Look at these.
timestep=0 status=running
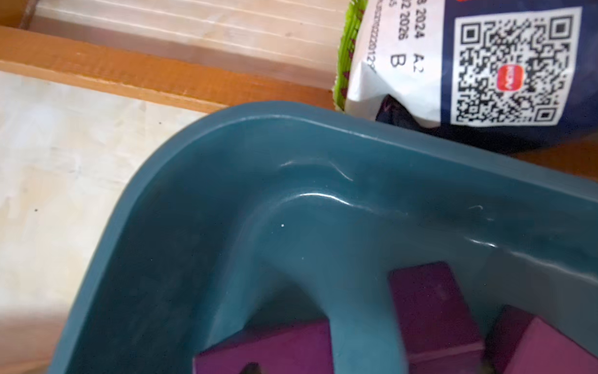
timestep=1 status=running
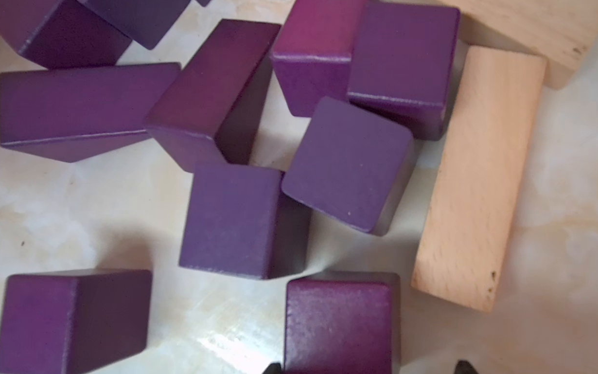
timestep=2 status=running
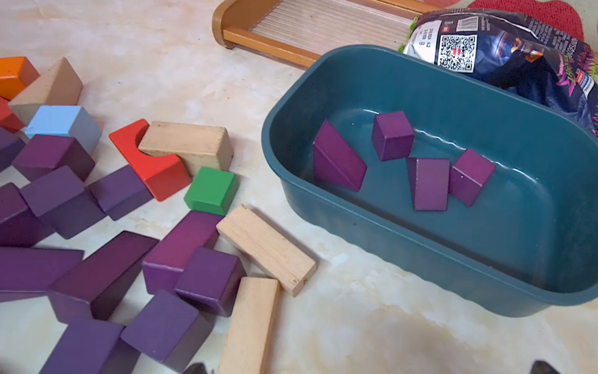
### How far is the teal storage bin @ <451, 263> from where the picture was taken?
17 cm, roughly.

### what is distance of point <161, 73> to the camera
That's 39 cm.

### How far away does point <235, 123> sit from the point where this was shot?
Estimated at 34 cm.

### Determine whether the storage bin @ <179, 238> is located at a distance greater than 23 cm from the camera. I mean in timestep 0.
No

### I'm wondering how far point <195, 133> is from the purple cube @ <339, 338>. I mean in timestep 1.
8 cm or so.

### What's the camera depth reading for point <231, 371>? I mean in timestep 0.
That's 12 cm.

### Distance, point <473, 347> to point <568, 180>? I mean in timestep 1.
They're about 6 cm apart.

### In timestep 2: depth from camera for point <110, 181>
28 cm from the camera.

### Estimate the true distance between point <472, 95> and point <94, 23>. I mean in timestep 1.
I get 15 cm.

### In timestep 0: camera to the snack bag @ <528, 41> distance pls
It's roughly 8 cm from the lens.

